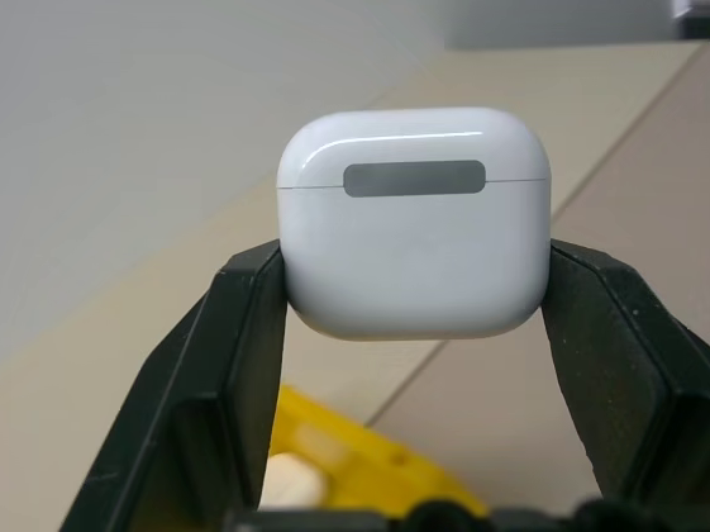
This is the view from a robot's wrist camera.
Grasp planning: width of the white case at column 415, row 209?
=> 0.048 meters
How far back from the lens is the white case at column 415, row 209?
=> 0.087 meters
